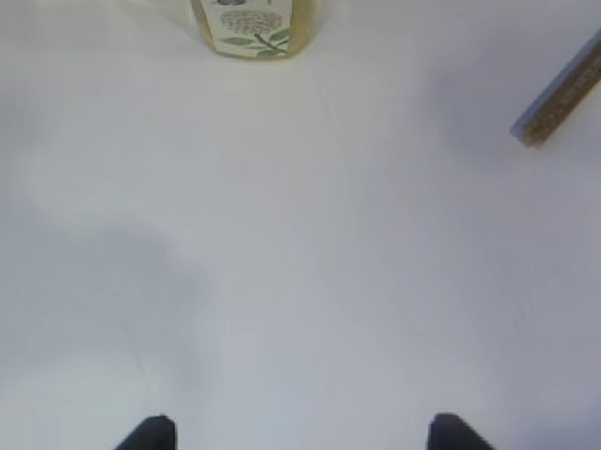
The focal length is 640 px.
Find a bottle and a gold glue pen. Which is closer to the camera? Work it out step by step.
Bottle: at (254, 21), depth ≈ 29.1 cm
Gold glue pen: at (592, 67), depth ≈ 33.3 cm
Depths: 29.1 < 33.3
Closer: bottle
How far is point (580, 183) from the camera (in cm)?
34.1
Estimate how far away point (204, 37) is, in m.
0.33
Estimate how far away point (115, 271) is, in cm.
33.7
